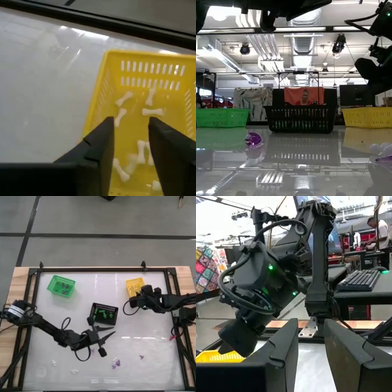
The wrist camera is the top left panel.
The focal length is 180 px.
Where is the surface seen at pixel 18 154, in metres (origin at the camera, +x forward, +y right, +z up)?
(0.213, -0.090, -0.065)

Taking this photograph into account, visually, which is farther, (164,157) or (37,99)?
(37,99)

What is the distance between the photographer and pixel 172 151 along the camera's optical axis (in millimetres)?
69

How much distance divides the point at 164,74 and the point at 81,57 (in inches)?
5.48

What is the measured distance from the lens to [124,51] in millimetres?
199

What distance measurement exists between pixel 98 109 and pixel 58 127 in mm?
73

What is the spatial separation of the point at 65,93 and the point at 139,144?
0.123 metres

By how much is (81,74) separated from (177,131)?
8.02 inches

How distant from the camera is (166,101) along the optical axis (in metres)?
0.215

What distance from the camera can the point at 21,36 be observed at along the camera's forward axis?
0.337m

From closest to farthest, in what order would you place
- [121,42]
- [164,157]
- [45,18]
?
[164,157] < [121,42] < [45,18]

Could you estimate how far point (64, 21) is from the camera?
34.9 centimetres

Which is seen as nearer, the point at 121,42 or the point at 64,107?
the point at 64,107

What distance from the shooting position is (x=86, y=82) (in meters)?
0.258

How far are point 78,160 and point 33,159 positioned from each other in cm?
16.8

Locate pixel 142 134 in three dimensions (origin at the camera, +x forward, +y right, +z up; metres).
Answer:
(0.198, 0.051, -0.041)

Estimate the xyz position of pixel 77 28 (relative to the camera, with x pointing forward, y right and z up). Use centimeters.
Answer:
(32.9, -3.8, 12.6)

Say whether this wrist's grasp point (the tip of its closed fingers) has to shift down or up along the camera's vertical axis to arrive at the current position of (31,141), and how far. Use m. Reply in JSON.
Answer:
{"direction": "down", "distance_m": 0.034}

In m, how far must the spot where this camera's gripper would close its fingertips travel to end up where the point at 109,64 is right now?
0.113

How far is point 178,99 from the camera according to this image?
21.4 cm

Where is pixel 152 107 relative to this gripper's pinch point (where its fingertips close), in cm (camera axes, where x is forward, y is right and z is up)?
(10.7, 4.4, 0.6)

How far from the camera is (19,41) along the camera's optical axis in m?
0.329

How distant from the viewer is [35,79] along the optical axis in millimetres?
275

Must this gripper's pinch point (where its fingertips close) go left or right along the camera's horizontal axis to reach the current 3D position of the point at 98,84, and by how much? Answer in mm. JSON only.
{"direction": "left", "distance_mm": 23}

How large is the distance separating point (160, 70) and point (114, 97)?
0.065 meters

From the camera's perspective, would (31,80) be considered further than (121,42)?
No

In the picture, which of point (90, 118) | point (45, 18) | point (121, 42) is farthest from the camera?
point (45, 18)
